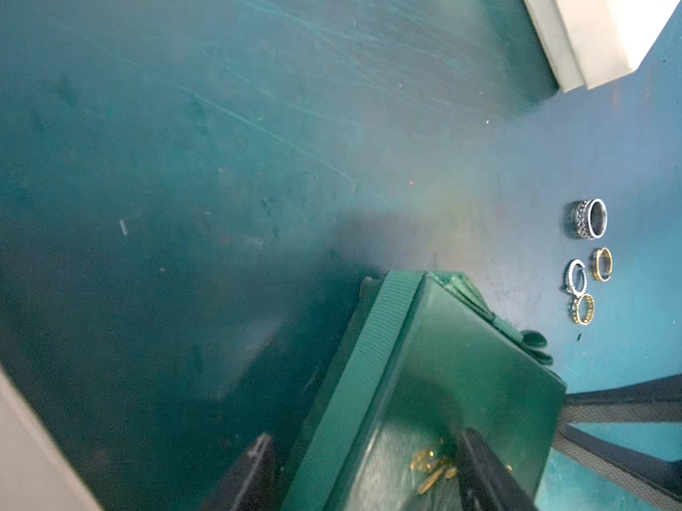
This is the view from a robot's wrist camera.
Query: how much to move the arm left or right and up or down so it lines up with the dark green box at (x=435, y=365)
Measure in millimetres. Roughly is fine.
Result: right: 19, then up: 18
